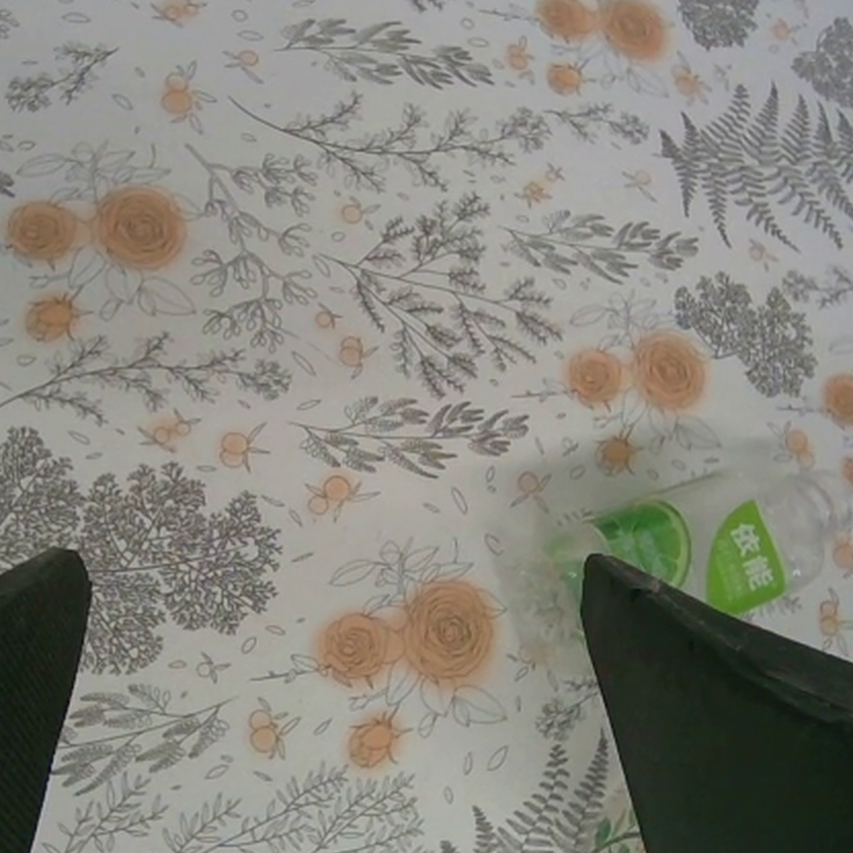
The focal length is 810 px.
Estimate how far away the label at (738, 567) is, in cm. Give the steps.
True size ~ 3.5 cm
Edges: (721, 528), (756, 607)
Size in the image = sqrt((756 - 721)**2 + (607 - 528)**2) = 86 px
Distance from the camera = focal length * true size / size in the image = 810 * 3.5 / 86 = 33.0 cm
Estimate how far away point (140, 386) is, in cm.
33.8
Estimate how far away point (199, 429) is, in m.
0.340
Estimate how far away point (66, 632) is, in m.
0.137
